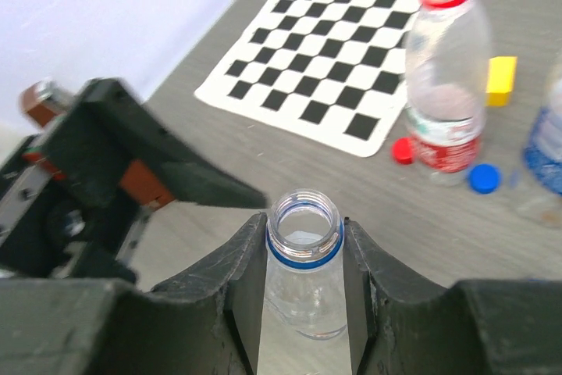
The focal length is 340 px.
[request] If a tool must reach the yellow block located at (502,62) from the side facing the red cap located at (401,148), is that right or left, from the camera's view?
[reply] left
[request] Suppose something hits the red cap located at (401,148) on the side opposite the yellow block located at (502,62). Does the red cap located at (401,148) move right or left in the image?
[reply] right
[request] With a dark bar growing down from the image's top, would the red cap located at (401,148) stay uncovered longer than the bottle located at (447,44)?
[reply] yes
[request] In a depth map from this camera where larger values mean farther, would the bottle located at (447,44) have a larger value than the blue cap located at (484,173)?
[reply] no
[request] Starting at the camera, which would the arm touch after the longer straight move, the bottle located at (447,44) or the yellow block located at (502,62)?
[reply] the yellow block
